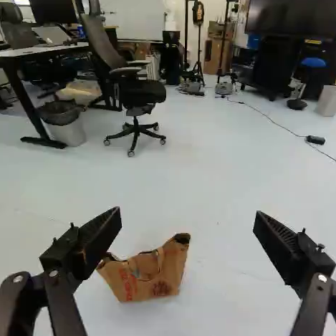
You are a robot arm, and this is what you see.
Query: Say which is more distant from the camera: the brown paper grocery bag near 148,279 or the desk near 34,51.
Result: The desk is further.
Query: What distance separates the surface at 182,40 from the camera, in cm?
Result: The surface at 182,40 sits about 421.6 centimeters away.
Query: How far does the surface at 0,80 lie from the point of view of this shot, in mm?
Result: 3975 millimeters.
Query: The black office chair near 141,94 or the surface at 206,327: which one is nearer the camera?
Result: the surface at 206,327
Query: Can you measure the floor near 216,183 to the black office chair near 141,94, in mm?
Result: Straight line: 1002 millimeters.
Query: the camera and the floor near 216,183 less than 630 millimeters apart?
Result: no
